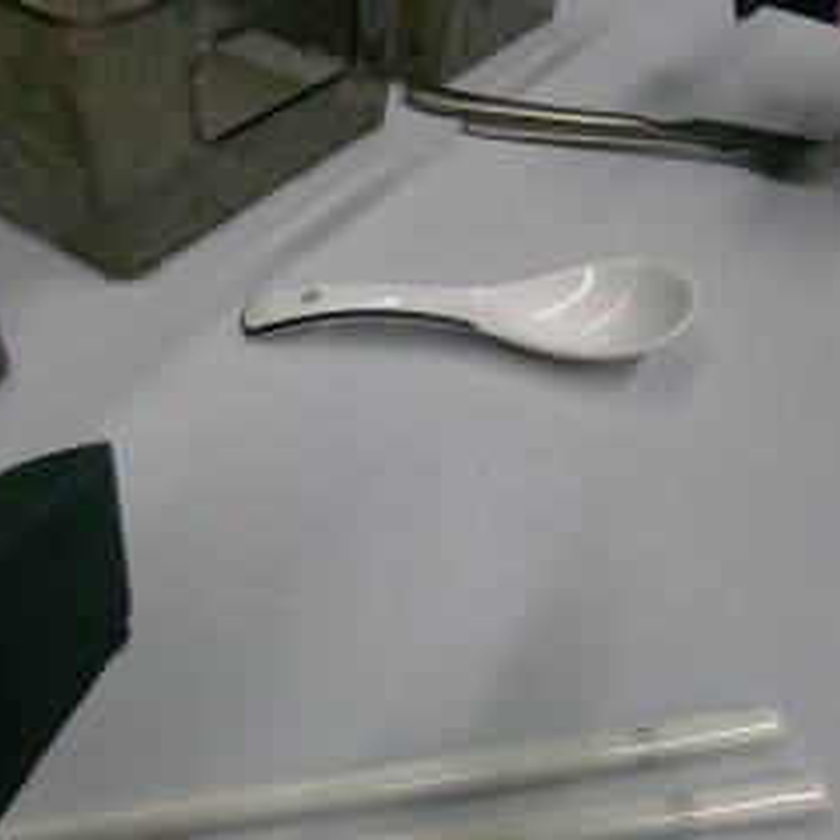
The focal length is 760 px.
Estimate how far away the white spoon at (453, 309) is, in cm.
22.7
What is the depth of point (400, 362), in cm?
22.6
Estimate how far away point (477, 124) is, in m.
0.329
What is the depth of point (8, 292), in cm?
22.3
